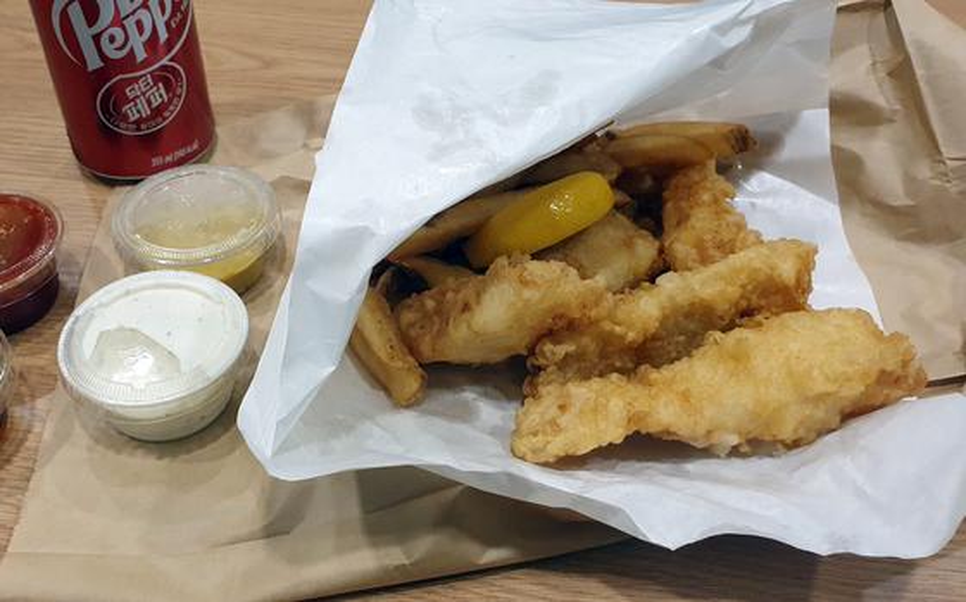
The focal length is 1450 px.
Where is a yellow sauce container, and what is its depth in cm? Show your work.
Location: (199, 223)
Edge pixels: (112, 221), (280, 226)
Size in pixels = √((280 − 112)² + (226 − 221)²) = 168 px
True size ≈ 6.7 cm
Depth = focal length × true size / size in pixels = 1450 × 6.7 / 168 = 57.8 cm
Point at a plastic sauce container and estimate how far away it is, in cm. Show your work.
Location: (156, 352)
Edge pixels: (62, 376), (247, 328)
Size in pixels = √((247 − 62)² + (376 − 328)²) = 191 px
True size ≈ 6.8 cm
Depth = focal length × true size / size in pixels = 1450 × 6.8 / 191 = 51.6 cm
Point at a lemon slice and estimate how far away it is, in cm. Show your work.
Location: (542, 218)
Edge pixels: (466, 254), (609, 185)
Size in pixels = √((609 − 466)² + (254 − 185)²) = 159 px
True size ≈ 5.5 cm
Depth = focal length × true size / size in pixels = 1450 × 5.5 / 159 = 50.2 cm
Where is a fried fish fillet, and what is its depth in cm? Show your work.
Location: (730, 388)
Edge pixels: (516, 430), (913, 354)
Size in pixels = √((913 − 516)² + (430 − 354)²) = 404 px
True size ≈ 12.9 cm
Depth = focal length × true size / size in pixels = 1450 × 12.9 / 404 = 46.3 cm
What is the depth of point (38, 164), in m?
0.632
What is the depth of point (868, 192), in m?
0.583
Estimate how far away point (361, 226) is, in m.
0.453
